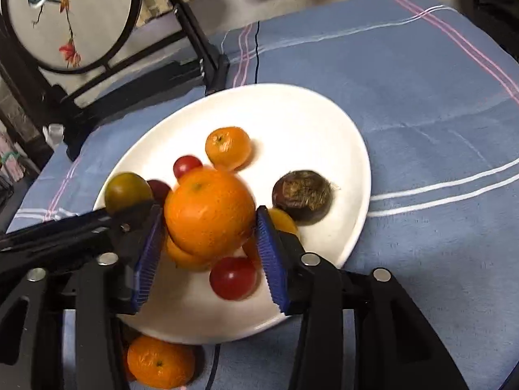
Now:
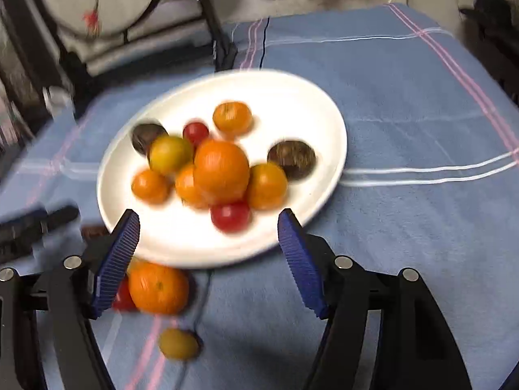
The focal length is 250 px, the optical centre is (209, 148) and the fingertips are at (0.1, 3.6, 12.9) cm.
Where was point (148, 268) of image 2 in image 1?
[146, 342]
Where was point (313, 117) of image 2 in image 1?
[324, 134]
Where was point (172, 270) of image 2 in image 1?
[173, 345]
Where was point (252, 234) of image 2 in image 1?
[262, 300]
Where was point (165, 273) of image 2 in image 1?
[165, 348]
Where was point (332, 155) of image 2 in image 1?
[354, 180]
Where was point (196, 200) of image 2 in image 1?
[191, 259]
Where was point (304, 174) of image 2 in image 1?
[319, 213]
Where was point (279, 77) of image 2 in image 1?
[278, 90]
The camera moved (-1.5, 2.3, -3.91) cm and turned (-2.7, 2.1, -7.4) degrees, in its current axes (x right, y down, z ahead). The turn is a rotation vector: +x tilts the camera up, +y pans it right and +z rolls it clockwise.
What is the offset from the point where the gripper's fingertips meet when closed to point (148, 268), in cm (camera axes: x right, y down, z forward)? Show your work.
Same point in image 1: (146, 342)
Lens distortion: too large to triangulate
Depth by eye ≈ 15.8 cm
Right of the camera ≈ -4.3 cm
Down from the camera ≈ 8.5 cm
Offset = (right, down, depth) - fingertips = (-4.3, 8.5, 15.8) - (0.1, 3.6, 12.9) = (-4.4, 4.9, 2.9) cm
Between the fingers? no
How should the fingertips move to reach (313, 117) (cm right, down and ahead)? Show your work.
Same point in image 1: (324, 134)
Lens distortion: too large to triangulate
Depth by eye ≈ 23.7 cm
Right of the camera ≈ 10.5 cm
Down from the camera ≈ -3.2 cm
Offset = (right, down, depth) - fingertips = (10.5, -3.2, 23.7) - (0.1, 3.6, 12.9) = (10.4, -6.8, 10.8) cm
Between the fingers? no
